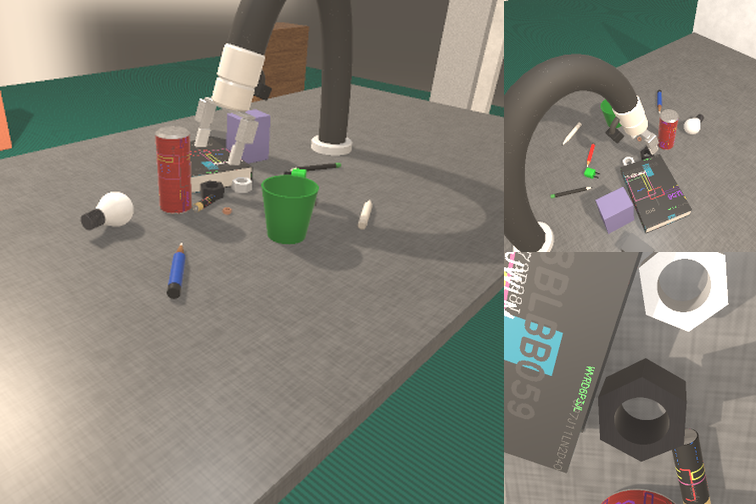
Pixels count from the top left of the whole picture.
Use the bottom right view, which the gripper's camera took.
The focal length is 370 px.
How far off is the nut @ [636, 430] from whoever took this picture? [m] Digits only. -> 0.179
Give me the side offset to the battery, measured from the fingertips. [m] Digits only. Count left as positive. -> -0.029
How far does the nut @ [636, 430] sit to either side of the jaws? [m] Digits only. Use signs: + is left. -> -0.002
